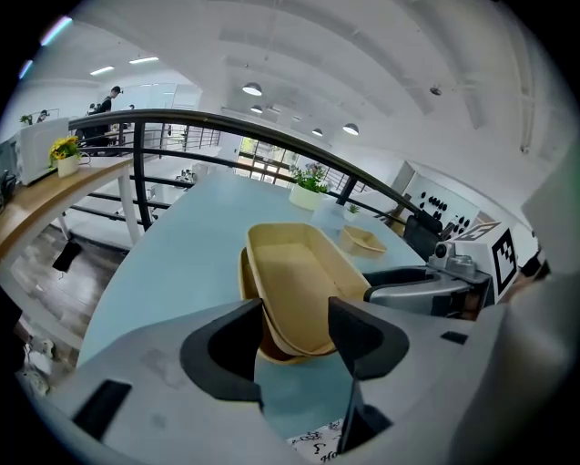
1. Please compare the surface at (325, 120) and the surface at (236, 294) and say which is nearer to the camera.
the surface at (236, 294)
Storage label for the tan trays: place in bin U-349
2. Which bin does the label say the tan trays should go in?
The label says the tan trays should go in bin U-349.
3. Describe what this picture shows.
A gripper reaches toward tan trays on a light blue table, with potted plants, a dark railing and a bright white room beyond.
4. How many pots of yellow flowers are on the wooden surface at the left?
There is one pot of yellow flowers on the wooden surface.
5. Who is nearer to the camera, the surface at (173, 264) or the surface at (271, 280)?
the surface at (271, 280)
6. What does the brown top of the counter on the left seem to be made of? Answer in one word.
Wood
7. Given the surface at (370, 253) and the surface at (344, 110), return the one closer to the camera.
the surface at (370, 253)
8. Looking at this photo, what's the depth of the top container seen at (290, 273)?
approximately 14.9 cm
